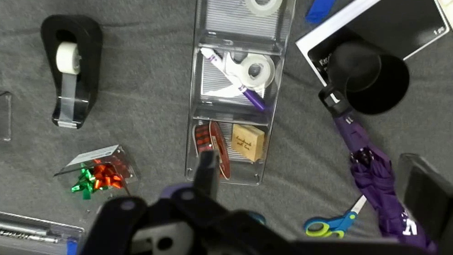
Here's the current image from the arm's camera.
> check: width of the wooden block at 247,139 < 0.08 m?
Yes.
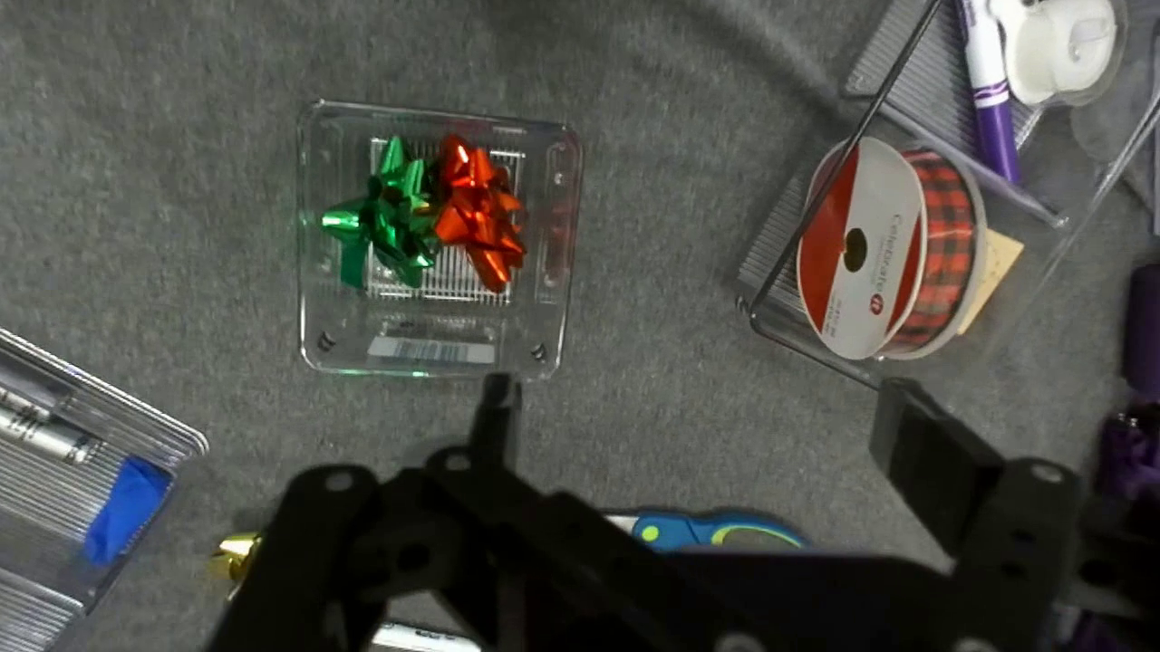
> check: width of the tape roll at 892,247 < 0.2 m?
Yes.
